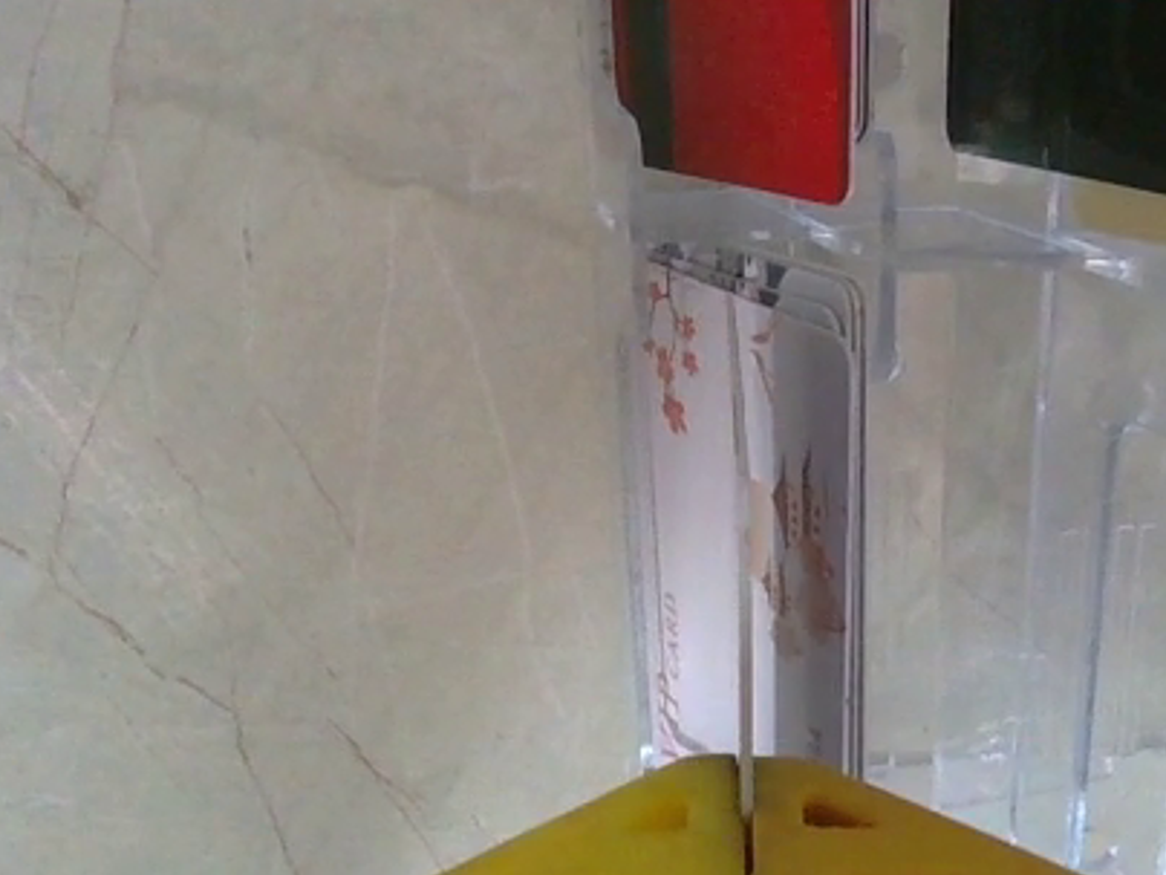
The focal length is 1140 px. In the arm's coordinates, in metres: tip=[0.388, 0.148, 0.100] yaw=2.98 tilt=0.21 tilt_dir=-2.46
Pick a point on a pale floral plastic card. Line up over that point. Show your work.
Pale floral plastic card: pixel (760, 541)
Where the gripper would land: (680, 527)
Error right in the picture ~ 0.008 m
Error up in the picture ~ 0.004 m
Picture right, in the arm's axes = (cos(yaw), sin(yaw)) = (cos(2.98), sin(2.98)) = (-0.987, 0.161)
Picture up, in the arm's axes = (-sin(yaw), cos(yaw)) = (-0.161, -0.987)
Move = error right * picture right + error up * picture up = 0.008 * (-0.987, 0.161) + 0.004 * (-0.161, -0.987) = (-0.009, -0.003) m
Goal = tip + move = (0.388, 0.148) + (-0.009, -0.003) = (0.379, 0.145) m
Distance to move = sqrt((-0.009)**2 + (-0.003)**2) = 0.009 m
Lined up before moving (within 0.02 m)? 0.009 < 0.02, so yes
